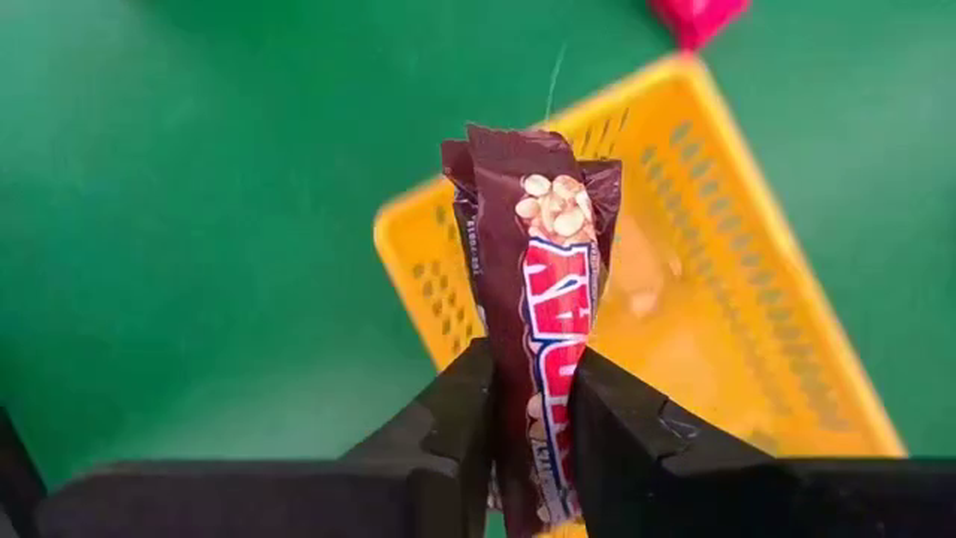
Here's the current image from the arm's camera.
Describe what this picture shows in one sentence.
A black gripper holds a dark brown snack packet with pictures of nuts on it above a yellow basket on a green surface.
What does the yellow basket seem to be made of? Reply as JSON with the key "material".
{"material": "plastic"}
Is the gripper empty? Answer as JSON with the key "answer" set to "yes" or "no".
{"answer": "no"}
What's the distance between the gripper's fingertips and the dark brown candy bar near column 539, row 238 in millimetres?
38
